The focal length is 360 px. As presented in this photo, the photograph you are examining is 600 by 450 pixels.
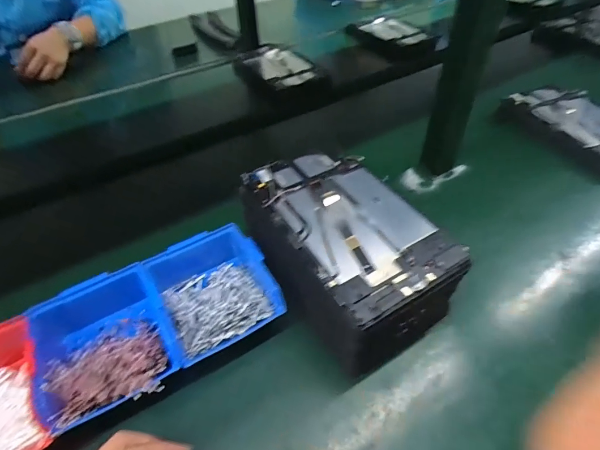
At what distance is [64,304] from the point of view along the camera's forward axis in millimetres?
387

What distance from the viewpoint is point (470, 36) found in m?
0.462

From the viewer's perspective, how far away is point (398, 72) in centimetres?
106.2

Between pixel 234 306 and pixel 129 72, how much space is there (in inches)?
38.95

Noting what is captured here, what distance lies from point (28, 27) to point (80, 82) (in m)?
0.307

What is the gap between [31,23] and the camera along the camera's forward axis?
1.032 m

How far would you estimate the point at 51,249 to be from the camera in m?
1.028

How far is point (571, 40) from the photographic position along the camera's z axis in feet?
3.127

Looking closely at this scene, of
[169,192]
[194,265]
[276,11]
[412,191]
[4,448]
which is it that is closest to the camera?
[4,448]

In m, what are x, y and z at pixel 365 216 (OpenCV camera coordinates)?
(0.073, -0.010, 0.405)

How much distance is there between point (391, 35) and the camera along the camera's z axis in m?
1.040

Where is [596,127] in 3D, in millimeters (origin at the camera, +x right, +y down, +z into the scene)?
(550, -181, 670)

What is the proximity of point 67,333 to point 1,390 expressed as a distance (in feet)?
0.248

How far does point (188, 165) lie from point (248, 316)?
0.528 metres

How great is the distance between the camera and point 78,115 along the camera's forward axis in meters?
0.975

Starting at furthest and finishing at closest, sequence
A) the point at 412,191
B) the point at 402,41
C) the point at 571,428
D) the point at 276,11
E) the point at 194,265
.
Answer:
the point at 276,11
the point at 402,41
the point at 412,191
the point at 194,265
the point at 571,428

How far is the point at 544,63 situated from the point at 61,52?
129.8 cm

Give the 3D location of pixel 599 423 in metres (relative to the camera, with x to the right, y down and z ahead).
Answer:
(0.087, 0.058, 0.105)

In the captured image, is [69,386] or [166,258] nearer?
[69,386]

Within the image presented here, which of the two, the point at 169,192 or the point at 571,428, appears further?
the point at 169,192

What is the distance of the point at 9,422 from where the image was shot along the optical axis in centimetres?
35.4

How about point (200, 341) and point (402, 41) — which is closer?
point (200, 341)

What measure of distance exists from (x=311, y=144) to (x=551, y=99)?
21.43 inches
